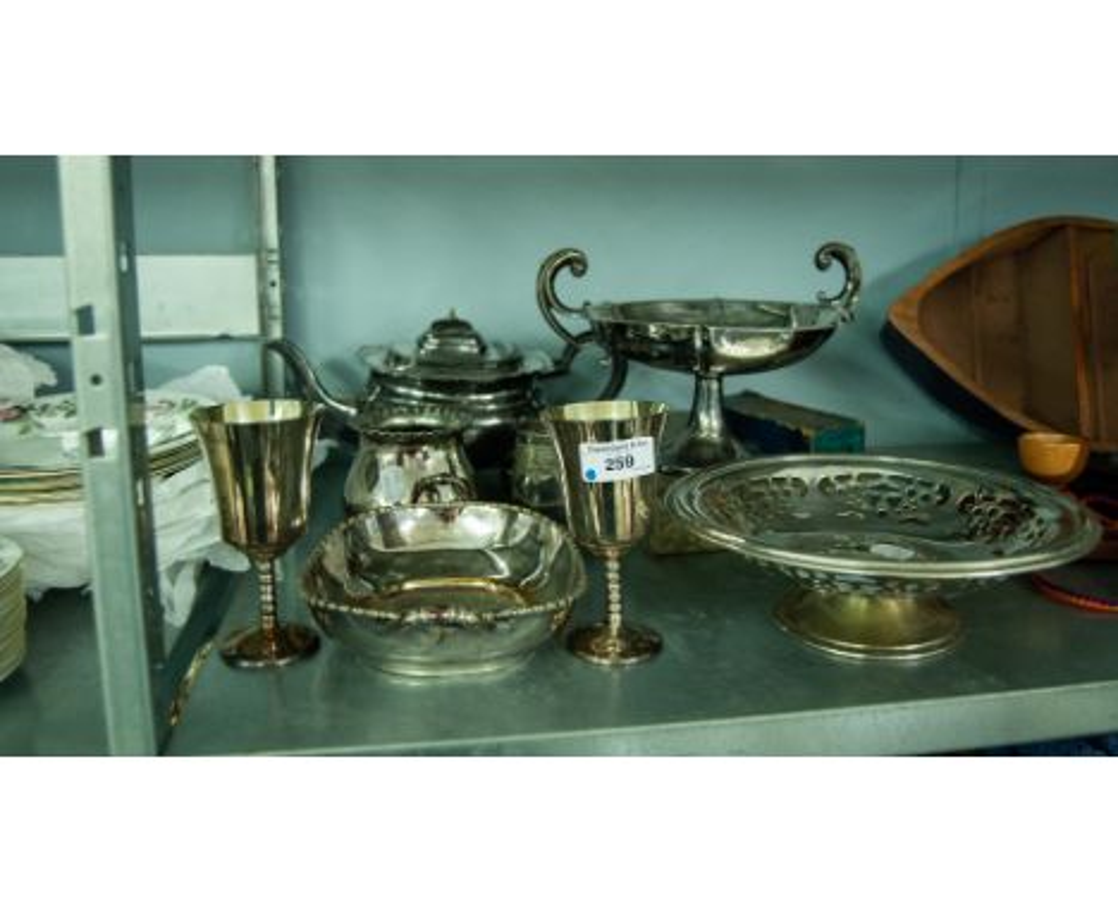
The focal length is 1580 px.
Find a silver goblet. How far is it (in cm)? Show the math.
Position in the image: (261, 507)
Opposite edges: (256, 402), (271, 667)
Apparent size = sqrt((271 - 256)^2 + (667 - 402)^2) = 265 px
True size ≈ 15.9 cm
Distance = focal length * true size / apparent size = 1580 * 15.9 / 265 = 94.8 cm
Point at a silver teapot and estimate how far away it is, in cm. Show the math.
Position in the image: (455, 383)
Opposite edges: (268, 344), (617, 387)
Apparent size = sqrt((617 - 268)^2 + (387 - 344)^2) = 352 px
True size ≈ 26.6 cm
Distance = focal length * true size / apparent size = 1580 * 26.6 / 352 = 119.4 cm
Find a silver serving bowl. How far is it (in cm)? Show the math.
Position in the image: (882, 538)
Opposite edges: (667, 504), (1092, 547)
Apparent size = sqrt((1092 - 667)^2 + (547 - 504)^2) = 427 px
True size ≈ 28.1 cm
Distance = focal length * true size / apparent size = 1580 * 28.1 / 427 = 104.0 cm
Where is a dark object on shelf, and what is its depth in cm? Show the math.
Position in the image: (791, 426)
Opposite edges: (727, 414), (863, 440)
Apparent size = sqrt((863 - 727)^2 + (440 - 414)^2) = 138 px
True size ≈ 10.8 cm
Distance = focal length * true size / apparent size = 1580 * 10.8 / 138 = 123.7 cm
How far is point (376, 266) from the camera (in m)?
1.33
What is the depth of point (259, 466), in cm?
94.0
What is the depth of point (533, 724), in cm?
90.1
